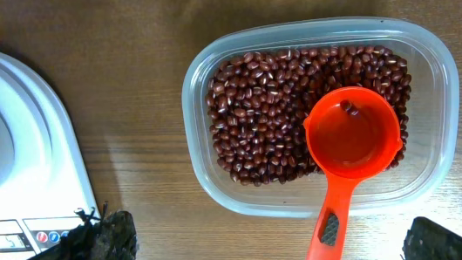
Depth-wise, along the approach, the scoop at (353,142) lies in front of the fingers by 10.0 cm.
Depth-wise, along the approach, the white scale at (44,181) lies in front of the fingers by 13.3 cm.
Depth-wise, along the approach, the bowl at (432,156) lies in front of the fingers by 7.8 cm.
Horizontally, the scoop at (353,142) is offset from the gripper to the right.
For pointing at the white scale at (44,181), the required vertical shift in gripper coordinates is down.
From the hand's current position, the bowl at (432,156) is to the right.
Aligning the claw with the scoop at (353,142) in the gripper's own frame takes 5.3 cm to the right and 2.0 cm down.
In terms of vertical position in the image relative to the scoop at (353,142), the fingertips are further down.
